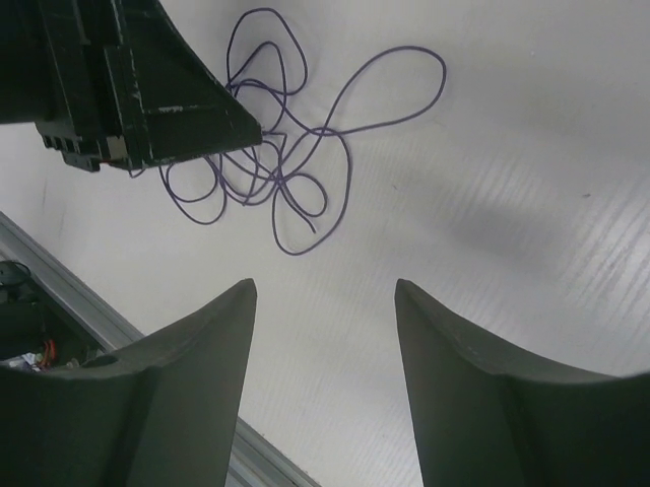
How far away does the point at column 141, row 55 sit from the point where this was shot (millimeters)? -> 176 millimeters.
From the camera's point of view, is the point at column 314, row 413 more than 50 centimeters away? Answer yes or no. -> No.
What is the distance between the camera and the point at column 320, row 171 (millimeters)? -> 266 millimeters.
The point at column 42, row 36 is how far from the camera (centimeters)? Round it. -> 15 centimeters.
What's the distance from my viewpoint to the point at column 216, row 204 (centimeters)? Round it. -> 31 centimeters.
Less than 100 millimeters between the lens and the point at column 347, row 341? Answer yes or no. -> No.
